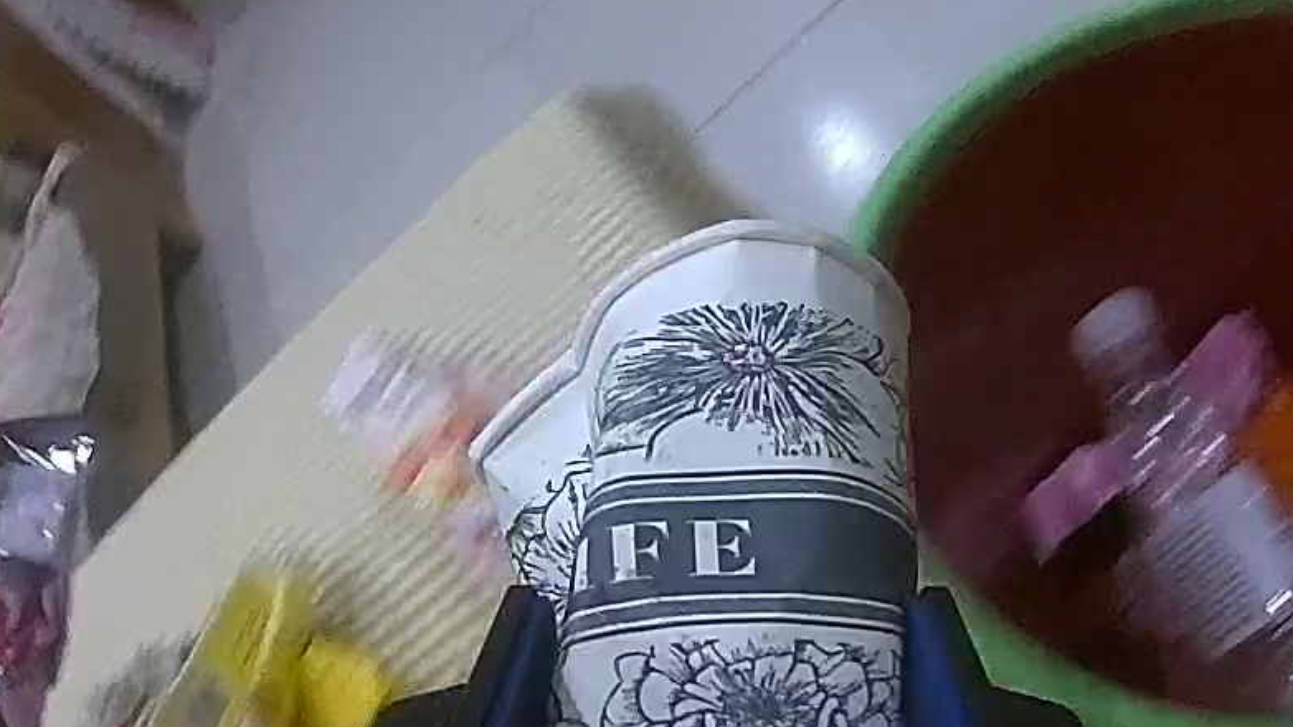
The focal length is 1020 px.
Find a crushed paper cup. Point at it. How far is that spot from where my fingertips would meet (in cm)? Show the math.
Where the fingertips would meet: at (727, 650), depth ≈ 12.9 cm
Crushed paper cup: at (699, 481), depth ≈ 11.7 cm
Forward = object depth − fingertip depth = 11.7 − 12.9 = -1.2 cm
Right of the fingertips ≈ -0.3 cm
Down from the fingertips ≈ -2.4 cm
Total distance = √(forward² + right² + down²) = √((-1.2)² + (-0.3)² + (-2.4)²) = 2.7 cm
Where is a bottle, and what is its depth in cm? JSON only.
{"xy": [1221, 570], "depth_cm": 32.3}
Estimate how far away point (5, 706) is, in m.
0.170
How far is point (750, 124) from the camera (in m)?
1.187
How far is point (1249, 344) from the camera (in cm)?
38.9
